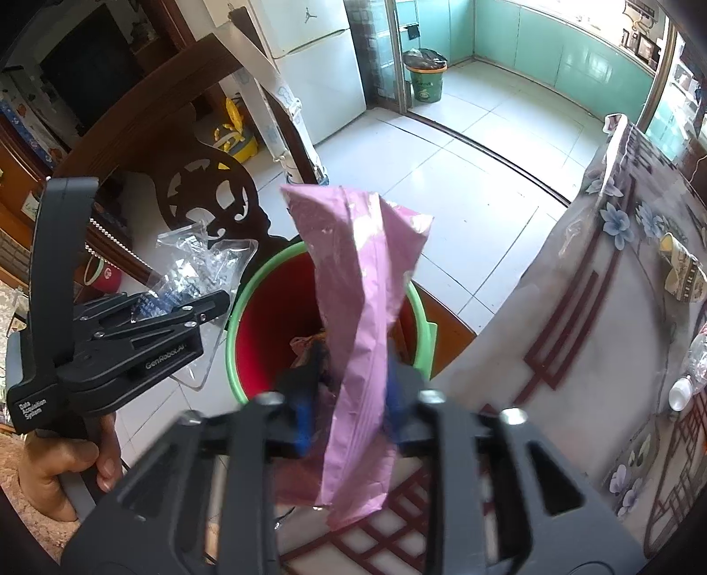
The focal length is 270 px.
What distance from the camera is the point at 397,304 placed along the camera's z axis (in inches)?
4.23

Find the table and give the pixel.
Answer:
(596, 332)

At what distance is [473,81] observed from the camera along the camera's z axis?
1.57 meters

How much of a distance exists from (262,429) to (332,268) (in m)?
0.06

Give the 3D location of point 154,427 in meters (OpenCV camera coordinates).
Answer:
(-0.969, 0.735, 0.918)

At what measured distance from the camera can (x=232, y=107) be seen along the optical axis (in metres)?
1.29

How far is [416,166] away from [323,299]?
1316 mm

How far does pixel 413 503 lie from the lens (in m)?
0.14

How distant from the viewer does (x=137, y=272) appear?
35.8cm

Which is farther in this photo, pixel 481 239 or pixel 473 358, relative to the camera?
pixel 481 239

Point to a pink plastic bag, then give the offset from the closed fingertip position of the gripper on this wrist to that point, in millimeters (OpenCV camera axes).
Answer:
(366,309), offset (4, -26, -37)

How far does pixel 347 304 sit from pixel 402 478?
0.500 ft

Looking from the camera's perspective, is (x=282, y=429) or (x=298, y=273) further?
(x=298, y=273)

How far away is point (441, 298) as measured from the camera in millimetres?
954

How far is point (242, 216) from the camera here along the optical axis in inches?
18.11

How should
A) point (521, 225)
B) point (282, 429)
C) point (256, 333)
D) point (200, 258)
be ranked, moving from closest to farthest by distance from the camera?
point (282, 429), point (200, 258), point (256, 333), point (521, 225)

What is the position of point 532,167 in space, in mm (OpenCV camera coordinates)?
(960, -581, 1125)

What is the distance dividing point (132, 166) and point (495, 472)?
18.90 inches

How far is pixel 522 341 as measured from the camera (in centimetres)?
18.0
